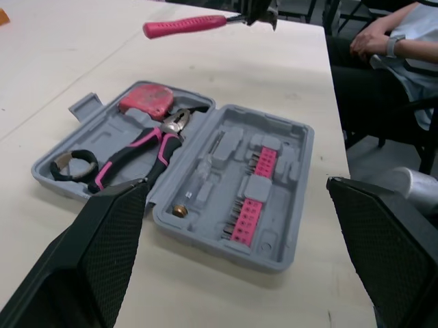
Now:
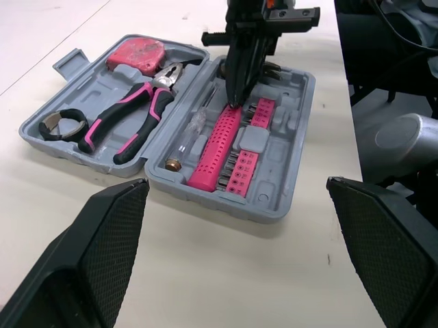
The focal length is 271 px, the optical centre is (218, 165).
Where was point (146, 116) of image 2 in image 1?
[154, 160]
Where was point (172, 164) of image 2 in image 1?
[179, 210]
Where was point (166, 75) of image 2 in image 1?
[175, 121]
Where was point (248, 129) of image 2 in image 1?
[252, 178]
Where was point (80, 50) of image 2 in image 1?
[95, 95]
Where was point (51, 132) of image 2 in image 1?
[61, 172]
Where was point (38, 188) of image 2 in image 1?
[44, 228]
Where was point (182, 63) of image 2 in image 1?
[189, 110]
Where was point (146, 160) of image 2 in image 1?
[154, 205]
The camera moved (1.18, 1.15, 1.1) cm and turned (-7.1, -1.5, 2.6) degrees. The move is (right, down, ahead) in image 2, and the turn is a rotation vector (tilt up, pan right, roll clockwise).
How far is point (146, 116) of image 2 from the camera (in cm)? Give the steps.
In image 1: (154, 160)
Lens distortion: small
Without the rotation = (154, 160) rotated by (7.1, 1.5, -2.6) degrees = (160, 129)
Parallax in x = 160 - 146 = 14 px
Pixels from centre = 160 - 218 = -58 px
Depth = (focal length · move right - pixels from centre · move ahead) / parallax = (271 · 1.18 - (-58) · 1.1) / 14 = (319.78 - (-63.8)) / 14 = 383.58 / 14 = 27.4 cm
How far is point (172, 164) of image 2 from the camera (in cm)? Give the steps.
In image 1: (179, 210)
Lens distortion: small
Without the rotation = (179, 210) rotated by (7.1, 1.5, -2.6) degrees = (188, 177)
Parallax in x = 188 - 172 = 16 px
Pixels from centre = 188 - 218 = -30 px
Depth = (focal length · move right - pixels from centre · move ahead) / parallax = (271 · 1.18 - (-30) · 1.1) / 16 = (319.78 - (-33)) / 16 = 352.78 / 16 = 22.0 cm
